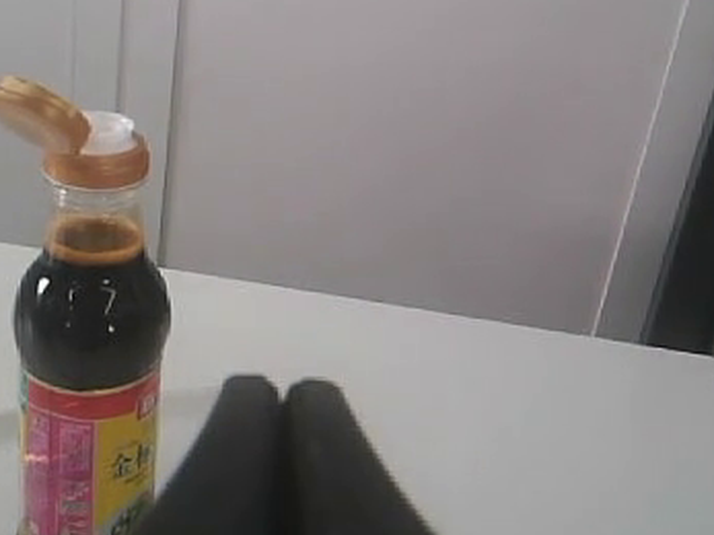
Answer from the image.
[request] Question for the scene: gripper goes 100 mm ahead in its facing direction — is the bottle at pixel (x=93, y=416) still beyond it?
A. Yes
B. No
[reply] A
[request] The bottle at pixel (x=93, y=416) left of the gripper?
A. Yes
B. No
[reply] A
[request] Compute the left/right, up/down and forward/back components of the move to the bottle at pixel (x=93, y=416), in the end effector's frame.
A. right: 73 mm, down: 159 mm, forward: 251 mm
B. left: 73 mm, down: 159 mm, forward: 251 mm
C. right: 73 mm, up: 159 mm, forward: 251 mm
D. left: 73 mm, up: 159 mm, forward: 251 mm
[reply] B
